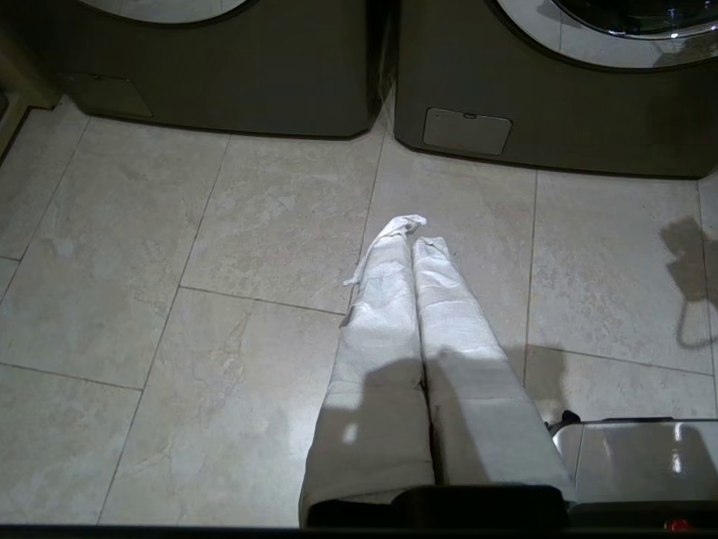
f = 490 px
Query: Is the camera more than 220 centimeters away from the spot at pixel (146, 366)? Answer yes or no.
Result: no
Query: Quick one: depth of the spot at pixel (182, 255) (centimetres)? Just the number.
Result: 100.1
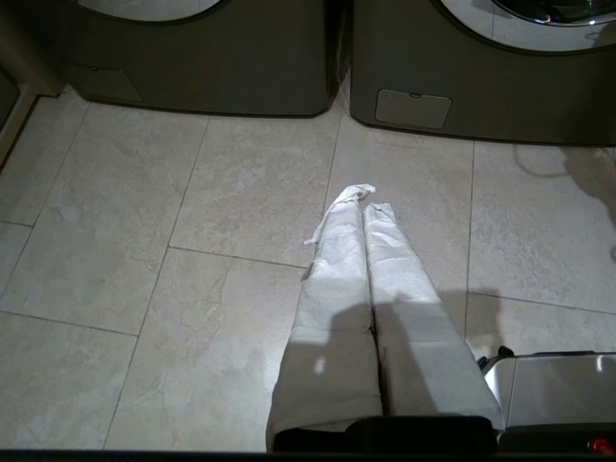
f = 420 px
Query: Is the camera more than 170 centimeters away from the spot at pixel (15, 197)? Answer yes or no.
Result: no
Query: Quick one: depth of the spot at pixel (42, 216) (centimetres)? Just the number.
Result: 104.2
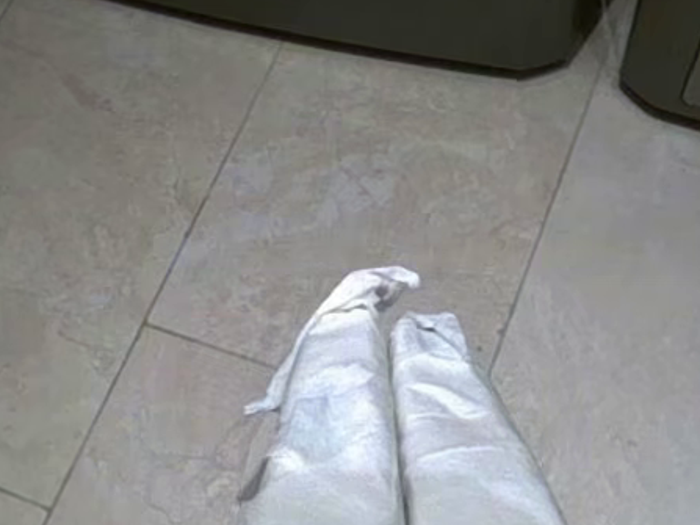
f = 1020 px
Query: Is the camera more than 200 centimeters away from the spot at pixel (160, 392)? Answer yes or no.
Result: no
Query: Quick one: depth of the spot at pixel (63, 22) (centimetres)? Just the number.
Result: 124.4
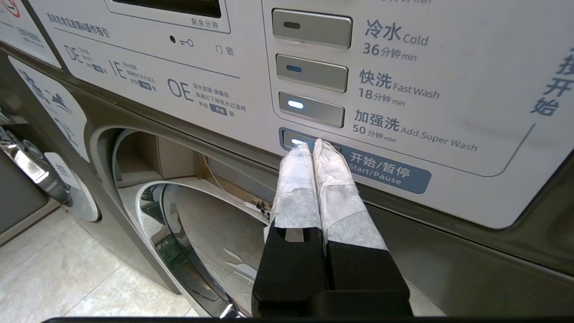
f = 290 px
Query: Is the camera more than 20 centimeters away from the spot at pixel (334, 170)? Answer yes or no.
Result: no
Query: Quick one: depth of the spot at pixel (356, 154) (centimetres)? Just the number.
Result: 12.2
